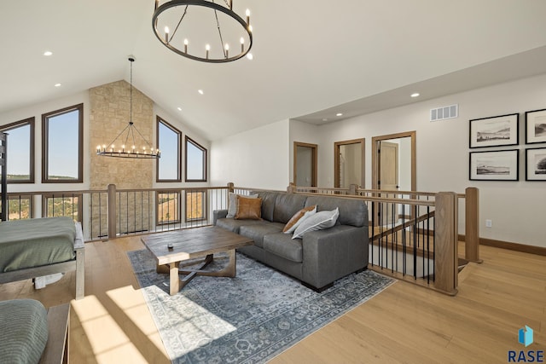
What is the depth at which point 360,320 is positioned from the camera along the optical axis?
6.75 ft

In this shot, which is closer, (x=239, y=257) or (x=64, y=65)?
(x=239, y=257)

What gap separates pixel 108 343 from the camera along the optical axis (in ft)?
5.95

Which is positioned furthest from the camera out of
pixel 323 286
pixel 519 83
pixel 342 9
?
pixel 519 83

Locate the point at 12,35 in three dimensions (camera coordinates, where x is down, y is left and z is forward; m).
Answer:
(-2.08, 3.69, 3.49)

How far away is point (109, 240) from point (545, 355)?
5617mm

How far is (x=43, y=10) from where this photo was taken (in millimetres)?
3320

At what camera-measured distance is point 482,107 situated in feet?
13.5

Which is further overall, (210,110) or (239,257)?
(210,110)

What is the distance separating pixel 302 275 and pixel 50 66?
5.96m

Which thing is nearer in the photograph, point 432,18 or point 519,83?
point 432,18

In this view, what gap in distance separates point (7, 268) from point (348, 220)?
3.38 meters

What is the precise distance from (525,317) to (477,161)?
115 inches

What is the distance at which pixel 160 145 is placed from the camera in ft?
26.8

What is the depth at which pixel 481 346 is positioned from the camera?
68.4 inches

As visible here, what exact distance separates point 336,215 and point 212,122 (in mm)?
5748

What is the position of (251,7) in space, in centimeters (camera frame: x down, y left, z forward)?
(-254, 32, 357)

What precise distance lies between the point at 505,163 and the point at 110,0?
666 cm

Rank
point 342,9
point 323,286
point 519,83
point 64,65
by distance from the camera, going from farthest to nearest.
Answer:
point 64,65 → point 519,83 → point 342,9 → point 323,286

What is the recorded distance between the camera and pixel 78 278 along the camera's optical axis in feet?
7.89

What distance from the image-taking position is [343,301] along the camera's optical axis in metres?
2.36

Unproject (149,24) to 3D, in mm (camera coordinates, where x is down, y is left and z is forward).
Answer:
(-2954, 2308, 4605)

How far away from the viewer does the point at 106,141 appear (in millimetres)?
7203
